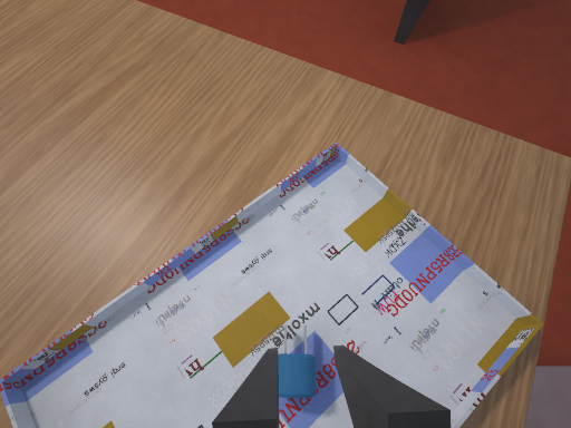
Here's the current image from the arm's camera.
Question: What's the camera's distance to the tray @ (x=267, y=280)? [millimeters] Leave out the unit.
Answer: 228

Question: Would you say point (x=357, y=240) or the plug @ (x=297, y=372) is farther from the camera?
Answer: point (x=357, y=240)

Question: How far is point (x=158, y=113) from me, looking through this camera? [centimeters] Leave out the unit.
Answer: 30.5

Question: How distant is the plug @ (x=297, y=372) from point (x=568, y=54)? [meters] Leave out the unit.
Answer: 1.819

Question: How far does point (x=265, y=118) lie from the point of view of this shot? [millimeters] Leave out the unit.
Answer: 300

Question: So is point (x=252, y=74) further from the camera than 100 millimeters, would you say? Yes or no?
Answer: yes

